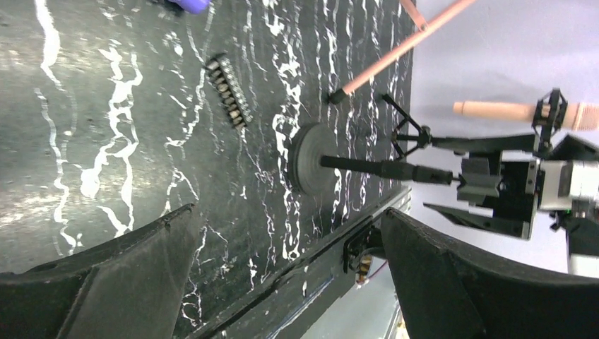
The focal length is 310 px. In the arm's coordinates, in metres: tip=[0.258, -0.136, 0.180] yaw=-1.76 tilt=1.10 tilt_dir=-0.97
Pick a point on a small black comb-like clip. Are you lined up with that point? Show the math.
Small black comb-like clip: pixel (221, 77)
Where the gripper would land if lowered vertically: (126, 171)
Offset right in the picture ~ 0.096 m
Offset up in the picture ~ 0.080 m
Picture right, in the arm's axes = (cos(yaw), sin(yaw)) = (cos(-1.76), sin(-1.76)) = (-0.188, -0.982)
Picture up, in the arm's axes = (-sin(yaw), cos(yaw)) = (0.982, -0.188)
Move = offset right * picture right + offset up * picture up = 0.096 * (-0.188, -0.982) + 0.080 * (0.982, -0.188) = (0.061, -0.109) m
New position = tip + move = (0.258, -0.136) + (0.061, -0.109) = (0.319, -0.245) m
Length of the move = sqrt(0.061**2 + (-0.109)**2) = 0.125 m
Lined up (within 0.02 m)? 0.125 >= 0.02, so no
